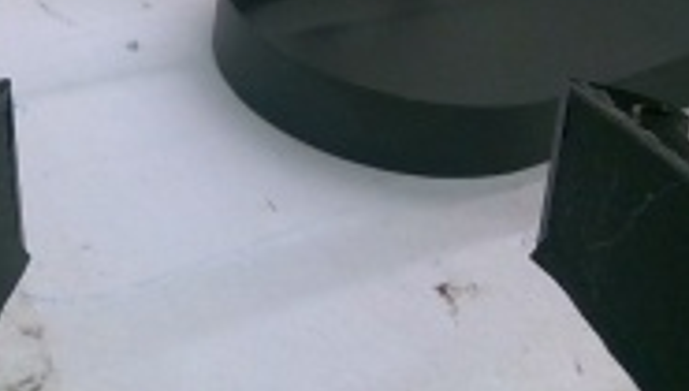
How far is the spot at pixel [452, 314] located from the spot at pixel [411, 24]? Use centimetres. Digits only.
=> 16.4
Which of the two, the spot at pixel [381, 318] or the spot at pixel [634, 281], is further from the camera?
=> spot at pixel [381, 318]
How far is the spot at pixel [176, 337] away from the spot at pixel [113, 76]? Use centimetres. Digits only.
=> 12.2
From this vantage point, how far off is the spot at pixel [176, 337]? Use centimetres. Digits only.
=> 21.0
